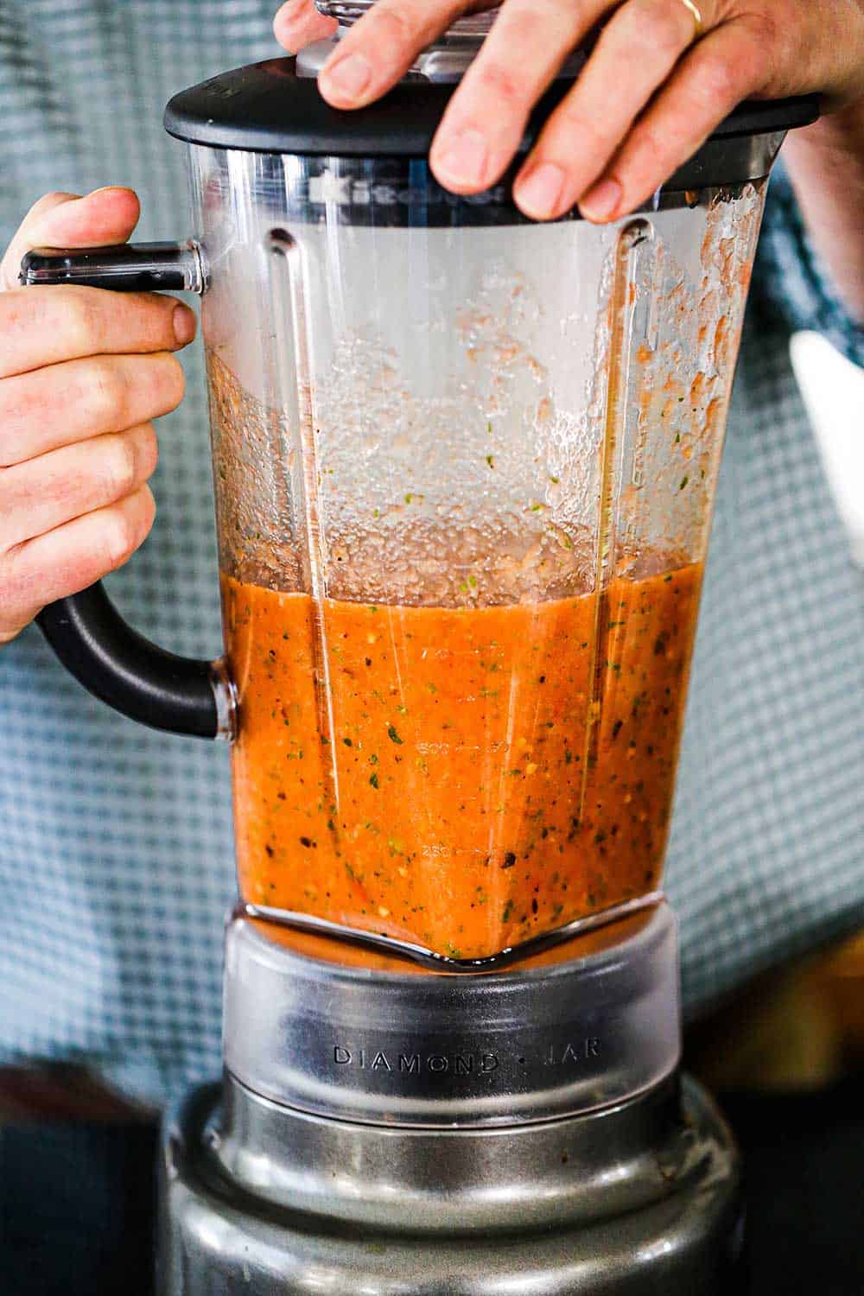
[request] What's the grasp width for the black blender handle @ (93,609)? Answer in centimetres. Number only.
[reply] 5.1
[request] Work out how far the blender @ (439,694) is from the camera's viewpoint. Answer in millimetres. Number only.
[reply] 540
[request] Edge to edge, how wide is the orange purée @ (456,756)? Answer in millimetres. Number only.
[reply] 118
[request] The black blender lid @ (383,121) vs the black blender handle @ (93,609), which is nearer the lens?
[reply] black blender lid
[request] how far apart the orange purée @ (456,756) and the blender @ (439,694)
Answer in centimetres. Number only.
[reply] 1.7
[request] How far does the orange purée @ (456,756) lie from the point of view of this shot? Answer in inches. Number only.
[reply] 21.4
